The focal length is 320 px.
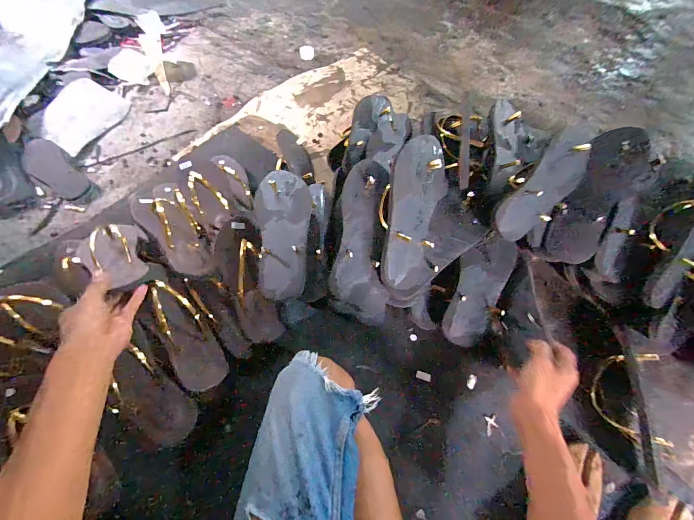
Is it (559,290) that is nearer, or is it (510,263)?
(510,263)

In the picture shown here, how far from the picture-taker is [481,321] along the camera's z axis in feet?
1.83

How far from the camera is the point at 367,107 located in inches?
28.78

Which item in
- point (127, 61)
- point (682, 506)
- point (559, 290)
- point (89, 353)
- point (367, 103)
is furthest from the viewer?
point (127, 61)

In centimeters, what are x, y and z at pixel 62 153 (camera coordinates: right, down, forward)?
(-73.1, -27.5, 83.3)

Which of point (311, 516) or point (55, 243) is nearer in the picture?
point (311, 516)

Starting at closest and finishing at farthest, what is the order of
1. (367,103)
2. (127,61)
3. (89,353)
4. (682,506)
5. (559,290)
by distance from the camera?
(89,353) → (682,506) → (559,290) → (367,103) → (127,61)

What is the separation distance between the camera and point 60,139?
2.784ft

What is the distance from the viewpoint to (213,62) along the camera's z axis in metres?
1.00

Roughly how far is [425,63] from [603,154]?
2.346 ft

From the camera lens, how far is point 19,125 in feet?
2.76

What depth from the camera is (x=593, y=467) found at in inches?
18.96

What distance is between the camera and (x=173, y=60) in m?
1.00

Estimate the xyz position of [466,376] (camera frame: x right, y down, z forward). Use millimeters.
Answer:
(207, 202, 560)

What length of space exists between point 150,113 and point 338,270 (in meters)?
0.75

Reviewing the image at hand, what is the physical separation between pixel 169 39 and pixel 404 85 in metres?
0.77

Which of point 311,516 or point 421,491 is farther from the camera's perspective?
point 421,491

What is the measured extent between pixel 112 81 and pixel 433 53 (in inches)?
39.23

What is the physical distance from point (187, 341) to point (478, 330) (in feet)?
1.62

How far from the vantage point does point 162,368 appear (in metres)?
0.52

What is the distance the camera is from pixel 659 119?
0.94m

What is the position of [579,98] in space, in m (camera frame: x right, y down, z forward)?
(0.789, -0.549, 1.100)

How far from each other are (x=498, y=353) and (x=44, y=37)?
4.792ft
